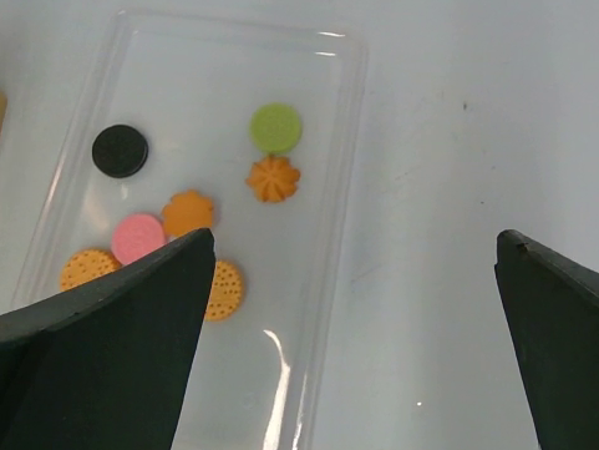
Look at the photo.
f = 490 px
A gripper closing on the green cookie needs an opening of about 1.8 in.
The green cookie appears at a camera distance of 16.7 in.
